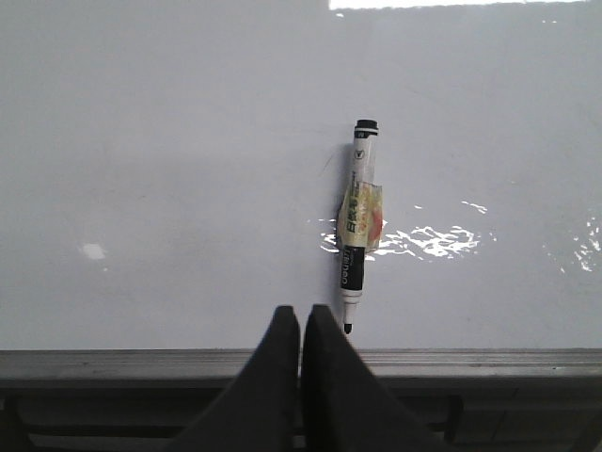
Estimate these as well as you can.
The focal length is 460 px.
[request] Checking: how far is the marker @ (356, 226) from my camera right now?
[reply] 28.8 cm
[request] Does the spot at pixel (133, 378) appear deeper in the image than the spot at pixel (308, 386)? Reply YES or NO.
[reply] YES
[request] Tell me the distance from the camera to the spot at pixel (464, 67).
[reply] 31.4 cm
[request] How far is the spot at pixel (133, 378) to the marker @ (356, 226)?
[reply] 17.9 cm
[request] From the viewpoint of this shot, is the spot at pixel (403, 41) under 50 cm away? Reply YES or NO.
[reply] YES
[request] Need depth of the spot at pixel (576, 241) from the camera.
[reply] 31.7 cm
